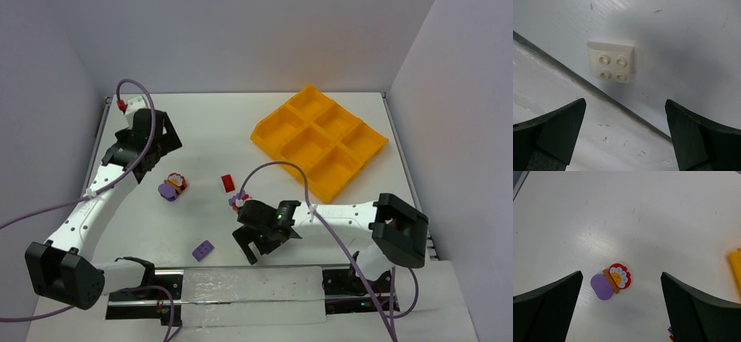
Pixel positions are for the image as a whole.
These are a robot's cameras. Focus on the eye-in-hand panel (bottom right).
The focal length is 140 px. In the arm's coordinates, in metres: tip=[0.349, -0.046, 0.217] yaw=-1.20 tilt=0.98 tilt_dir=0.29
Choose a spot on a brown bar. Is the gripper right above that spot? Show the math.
Brown bar: at (611, 281)
Going straight down, the gripper lands at: (614, 272)
Error right in the image ≈ -0.007 m
Error up in the image ≈ -0.022 m
Image right, in the arm's axes = (cos(yaw), sin(yaw)) = (cos(-1.20), sin(-1.20)) = (0.362, -0.932)
Image up, in the arm's axes = (-sin(yaw), cos(yaw)) = (0.932, 0.362)
Move = error right * image right + error up * image up = -0.007 * (0.362, -0.932) + (-0.022) * (0.932, 0.362) = (-0.023, -0.001) m
New position = tip + move = (0.349, -0.046) + (-0.023, -0.001) = (0.326, -0.047) m
Length of the move = sqrt((-0.023)^2 + (-0.001)^2) = 0.023 m
Lined up (within 0.02 m)? 0.023 >= 0.02, so no
